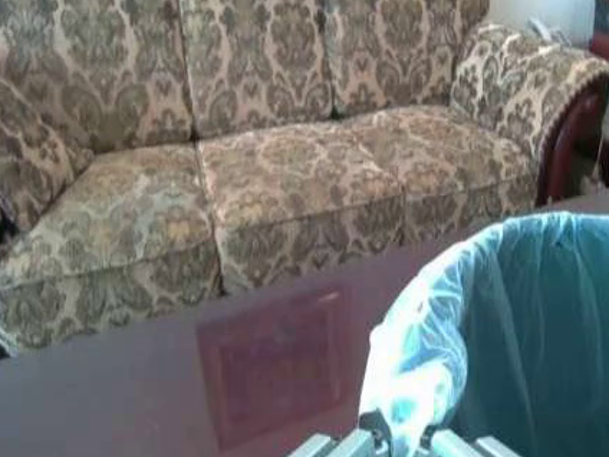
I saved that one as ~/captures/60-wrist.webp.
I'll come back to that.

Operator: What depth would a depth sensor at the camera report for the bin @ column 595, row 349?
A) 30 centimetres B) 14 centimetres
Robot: A)
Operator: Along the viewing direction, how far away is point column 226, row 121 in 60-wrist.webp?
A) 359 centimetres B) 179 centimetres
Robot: B)
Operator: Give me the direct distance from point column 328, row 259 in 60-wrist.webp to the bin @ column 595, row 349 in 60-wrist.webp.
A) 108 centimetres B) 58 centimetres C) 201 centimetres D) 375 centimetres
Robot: A)
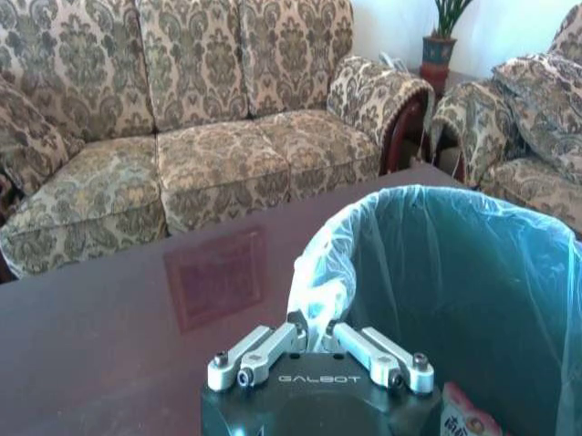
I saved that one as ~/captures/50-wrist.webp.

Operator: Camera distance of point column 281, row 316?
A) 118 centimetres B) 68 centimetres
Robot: B)
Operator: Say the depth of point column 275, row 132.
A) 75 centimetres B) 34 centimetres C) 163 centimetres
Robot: C)
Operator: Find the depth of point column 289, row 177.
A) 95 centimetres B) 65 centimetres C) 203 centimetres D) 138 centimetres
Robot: D)
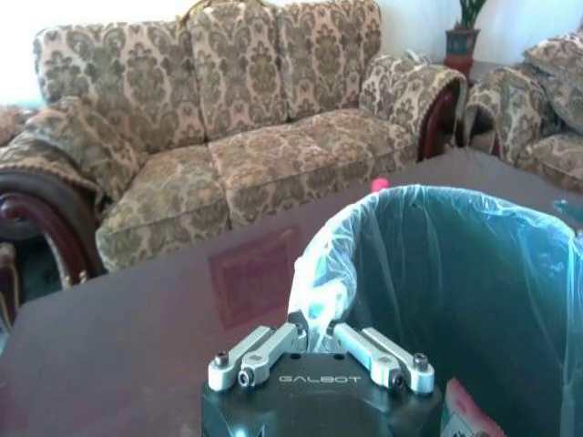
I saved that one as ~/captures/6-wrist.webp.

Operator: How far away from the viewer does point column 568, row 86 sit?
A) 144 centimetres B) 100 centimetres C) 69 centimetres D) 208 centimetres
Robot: A)
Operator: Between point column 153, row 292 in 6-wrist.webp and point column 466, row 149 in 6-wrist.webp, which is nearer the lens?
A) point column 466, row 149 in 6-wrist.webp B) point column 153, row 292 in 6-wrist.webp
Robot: B)
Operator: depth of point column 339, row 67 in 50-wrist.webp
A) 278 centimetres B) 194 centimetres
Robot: B)
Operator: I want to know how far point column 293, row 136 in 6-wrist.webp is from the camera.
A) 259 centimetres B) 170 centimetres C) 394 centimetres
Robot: B)
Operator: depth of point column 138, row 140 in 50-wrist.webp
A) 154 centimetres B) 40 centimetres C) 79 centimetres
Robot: A)
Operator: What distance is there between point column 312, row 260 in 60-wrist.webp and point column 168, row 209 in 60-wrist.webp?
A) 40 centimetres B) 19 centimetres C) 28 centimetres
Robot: A)
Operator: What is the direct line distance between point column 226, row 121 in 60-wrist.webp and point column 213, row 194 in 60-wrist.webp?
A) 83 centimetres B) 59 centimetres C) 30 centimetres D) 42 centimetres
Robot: D)
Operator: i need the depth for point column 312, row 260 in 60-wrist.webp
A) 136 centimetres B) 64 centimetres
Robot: A)
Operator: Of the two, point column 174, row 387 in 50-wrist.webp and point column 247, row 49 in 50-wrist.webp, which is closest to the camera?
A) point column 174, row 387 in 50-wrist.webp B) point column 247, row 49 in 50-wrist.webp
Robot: A)
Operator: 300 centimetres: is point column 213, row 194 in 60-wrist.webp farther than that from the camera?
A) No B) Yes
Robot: A)
